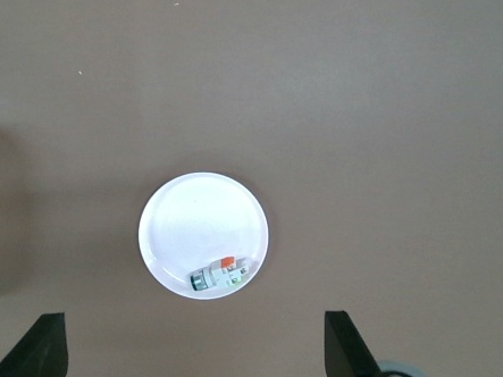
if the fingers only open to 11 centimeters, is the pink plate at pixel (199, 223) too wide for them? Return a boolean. true
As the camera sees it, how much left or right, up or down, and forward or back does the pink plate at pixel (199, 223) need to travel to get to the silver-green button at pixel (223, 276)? right: 3.4 centimeters, down: 7.2 centimeters, back: 2.0 centimeters
